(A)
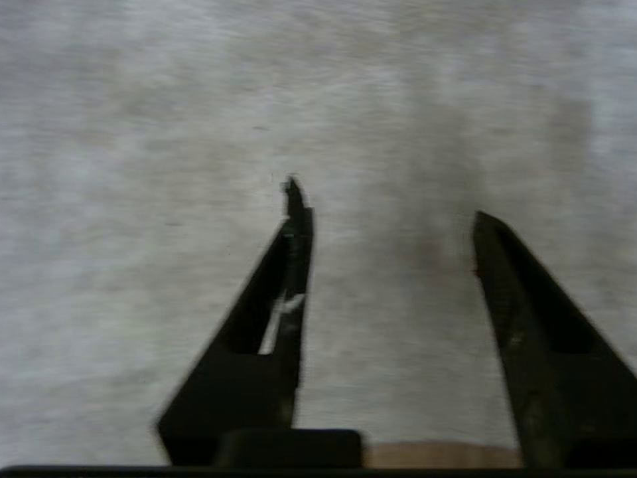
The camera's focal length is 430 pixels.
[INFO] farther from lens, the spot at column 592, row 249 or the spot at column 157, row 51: spot at column 592, row 249
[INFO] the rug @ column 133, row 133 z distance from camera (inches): 11.0
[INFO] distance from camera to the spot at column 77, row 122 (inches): 10.9
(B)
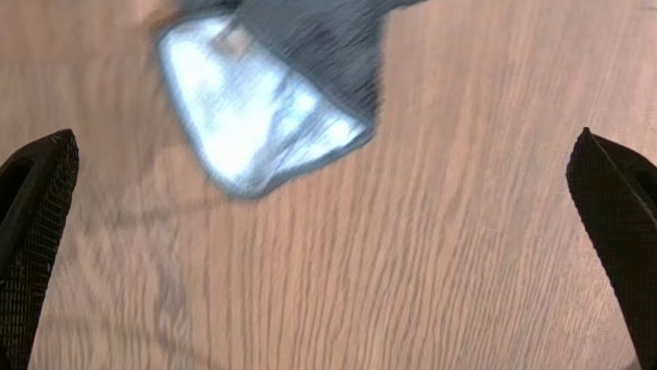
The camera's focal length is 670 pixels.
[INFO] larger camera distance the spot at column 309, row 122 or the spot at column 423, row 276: spot at column 423, row 276
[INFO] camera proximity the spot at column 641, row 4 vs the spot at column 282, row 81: spot at column 282, row 81
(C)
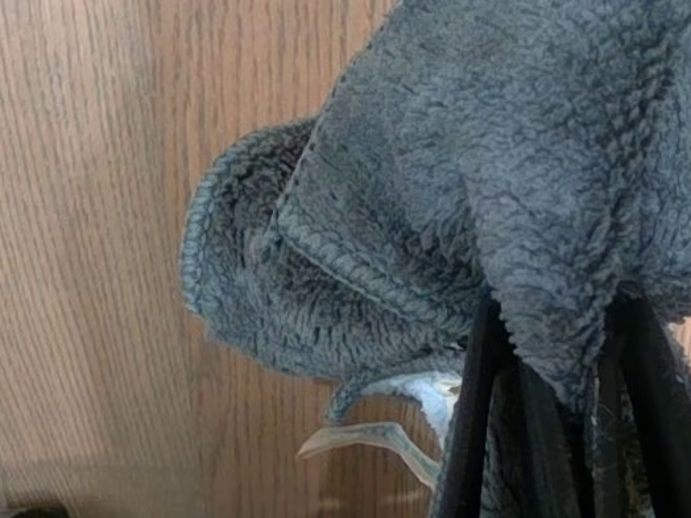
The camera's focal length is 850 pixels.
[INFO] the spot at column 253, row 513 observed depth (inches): 21.4
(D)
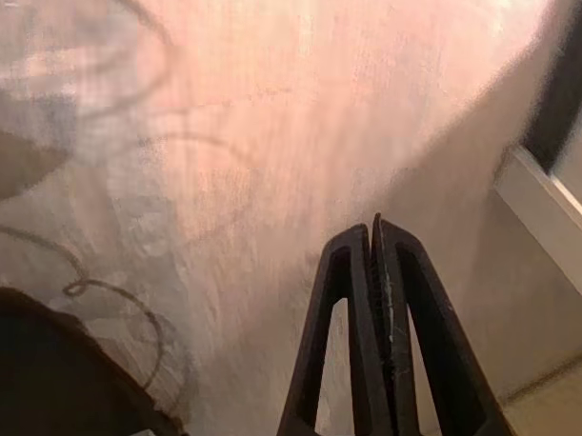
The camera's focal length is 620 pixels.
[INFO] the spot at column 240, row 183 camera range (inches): 20.9
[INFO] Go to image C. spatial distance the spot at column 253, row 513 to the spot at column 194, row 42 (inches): 11.2
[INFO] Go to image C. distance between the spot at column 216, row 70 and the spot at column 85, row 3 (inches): 2.7
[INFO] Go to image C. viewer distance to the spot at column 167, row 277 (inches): 19.7
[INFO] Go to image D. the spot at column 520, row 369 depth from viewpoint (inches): 43.0
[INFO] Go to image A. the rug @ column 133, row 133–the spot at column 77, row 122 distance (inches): 1.3
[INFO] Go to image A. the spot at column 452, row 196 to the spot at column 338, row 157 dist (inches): 3.2
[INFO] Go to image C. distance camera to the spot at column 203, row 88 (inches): 18.1
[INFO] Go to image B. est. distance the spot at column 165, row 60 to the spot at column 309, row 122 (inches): 2.8
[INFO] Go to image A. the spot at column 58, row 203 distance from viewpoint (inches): 11.9
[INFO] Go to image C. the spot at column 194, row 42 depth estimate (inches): 17.8
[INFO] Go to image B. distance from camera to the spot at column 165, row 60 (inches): 11.9
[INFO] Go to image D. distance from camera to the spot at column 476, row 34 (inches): 20.0
